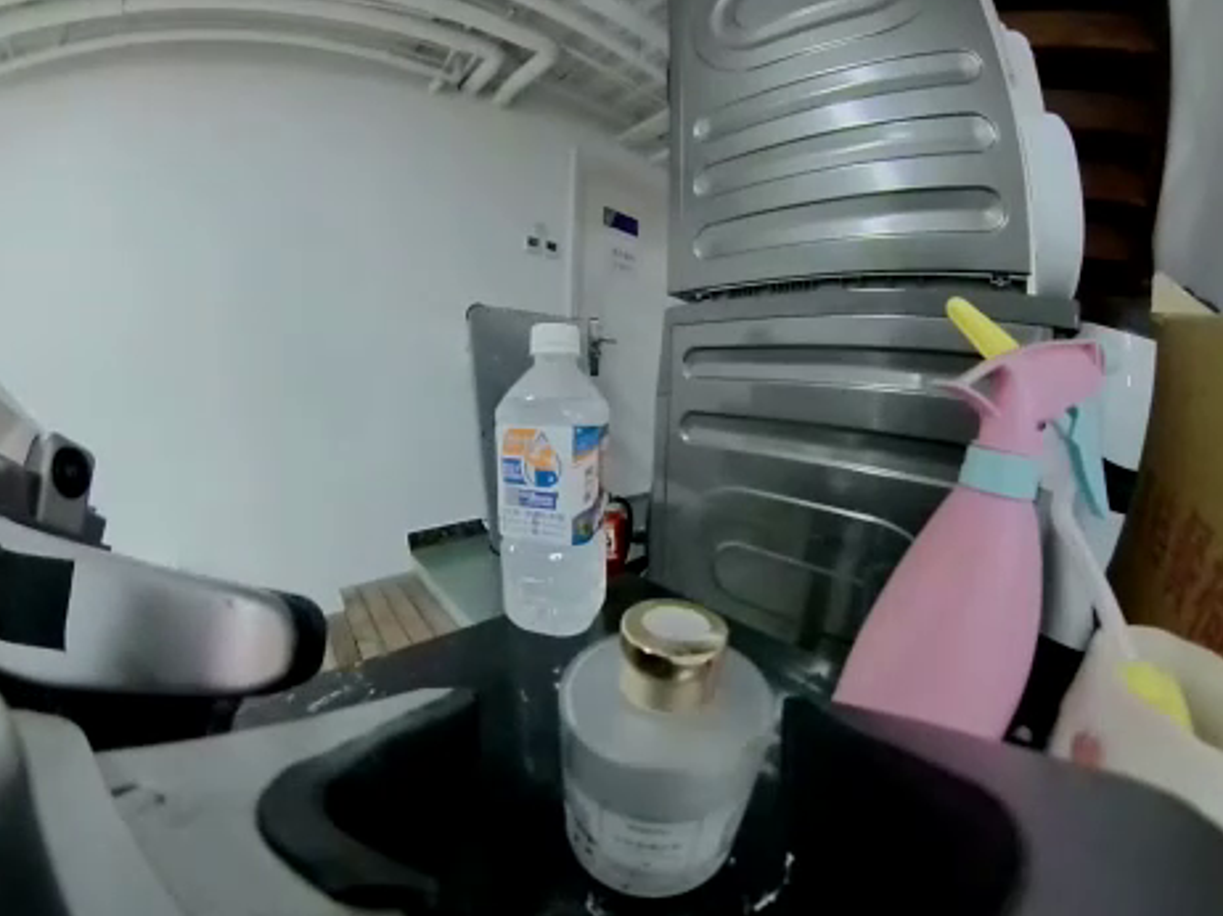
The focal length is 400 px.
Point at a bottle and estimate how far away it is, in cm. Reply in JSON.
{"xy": [551, 419], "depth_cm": 22.7}
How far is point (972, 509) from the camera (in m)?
0.130
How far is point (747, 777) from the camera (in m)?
0.104
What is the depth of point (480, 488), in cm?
195.4
